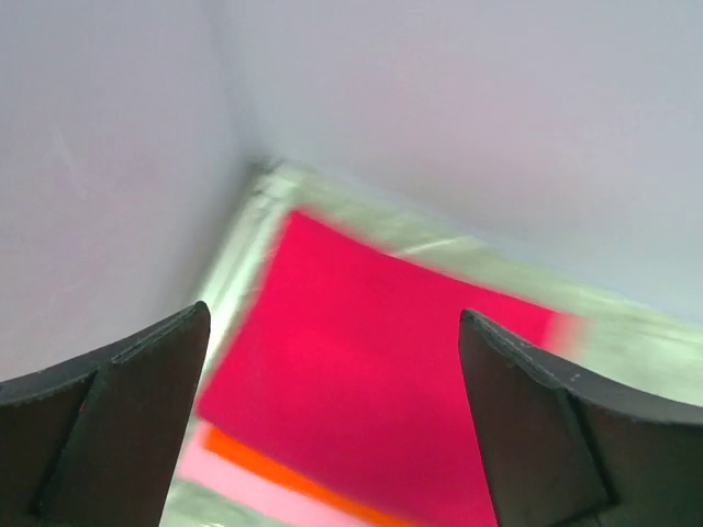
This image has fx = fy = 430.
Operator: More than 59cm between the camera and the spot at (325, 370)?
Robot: no
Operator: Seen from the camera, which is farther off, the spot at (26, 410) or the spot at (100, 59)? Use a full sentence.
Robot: Comparing the spot at (26, 410) with the spot at (100, 59), the object at greater depth is the spot at (100, 59).
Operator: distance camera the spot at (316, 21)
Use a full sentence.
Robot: The photo places the spot at (316, 21) at a depth of 27.9cm.
